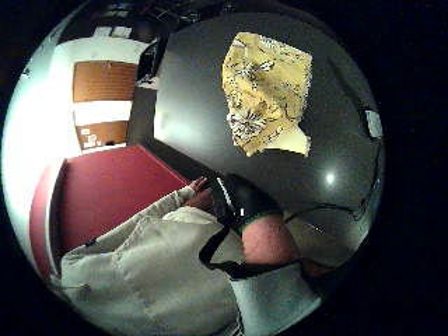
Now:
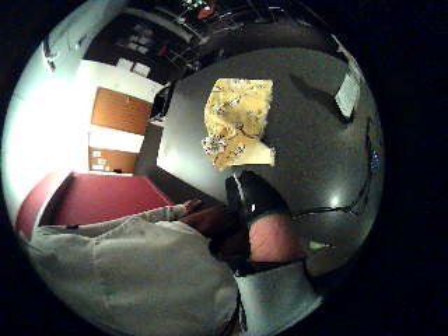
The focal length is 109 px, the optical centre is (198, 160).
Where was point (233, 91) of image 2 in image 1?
[262, 51]
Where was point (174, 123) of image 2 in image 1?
[171, 88]
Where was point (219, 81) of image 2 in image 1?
[241, 34]
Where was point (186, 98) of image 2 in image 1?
[184, 55]
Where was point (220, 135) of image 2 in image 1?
[255, 112]
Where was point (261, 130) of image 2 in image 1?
[300, 113]
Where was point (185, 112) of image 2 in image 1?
[184, 73]
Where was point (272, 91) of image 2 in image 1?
[311, 67]
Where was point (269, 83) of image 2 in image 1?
[307, 55]
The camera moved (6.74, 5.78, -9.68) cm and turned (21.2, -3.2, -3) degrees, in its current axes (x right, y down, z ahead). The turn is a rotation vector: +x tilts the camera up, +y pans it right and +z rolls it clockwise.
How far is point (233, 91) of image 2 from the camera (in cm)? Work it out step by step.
In image 1: (262, 51)
Lens distortion: too large to triangulate
Depth by eye ~ 35.0 cm
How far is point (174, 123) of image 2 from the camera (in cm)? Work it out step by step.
In image 1: (171, 88)
Lens distortion: too large to triangulate
Depth by eye ~ 67.1 cm
